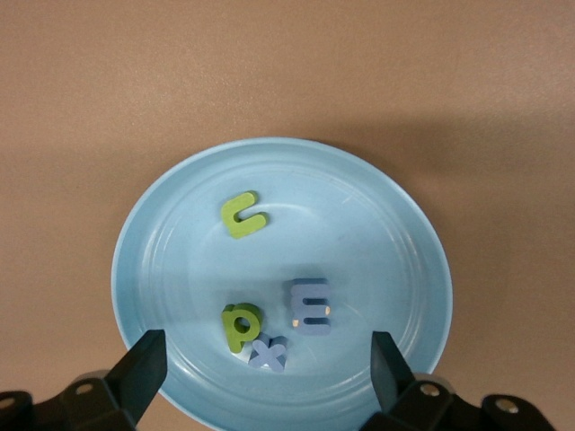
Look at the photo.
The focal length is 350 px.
[request] Out of the point at (337, 363) and the point at (185, 97), which is closer in?
[reply] the point at (185, 97)
[request] How far from the camera would you say the blue plate at (180, 180) is?
[reply] 194mm
[request] What is the distance between the camera and the point at (468, 387)?
[reply] 234mm
[request] Need depth of the point at (142, 129) from the camera.
[reply] 209mm
